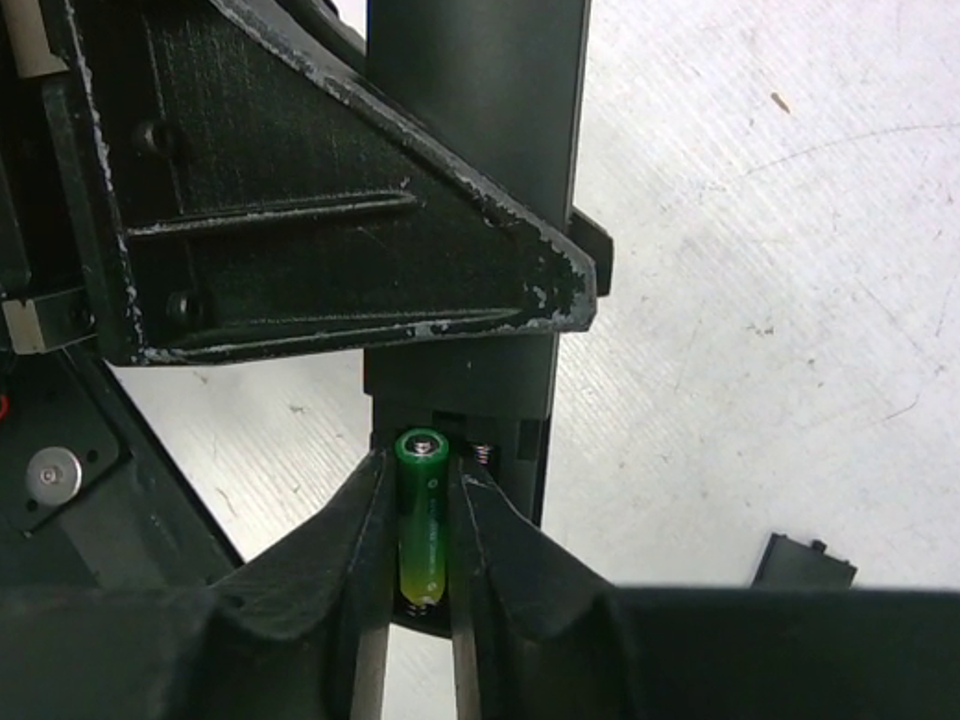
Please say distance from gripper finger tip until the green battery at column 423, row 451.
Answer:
0.6 cm
